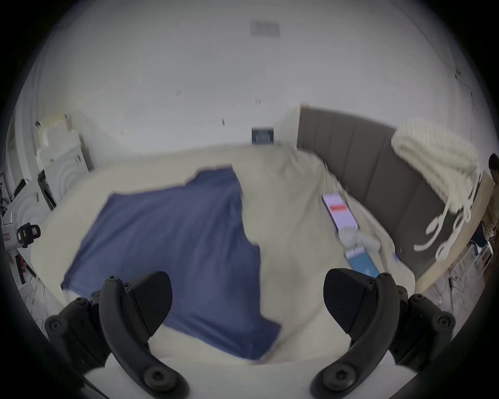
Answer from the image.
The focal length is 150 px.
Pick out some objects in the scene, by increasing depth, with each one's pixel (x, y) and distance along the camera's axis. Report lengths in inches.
smartphone: [357, 257]; 11.8 in
white game controller: [350, 237]; 13.0 in
smartphone: [342, 216]; 16.3 in

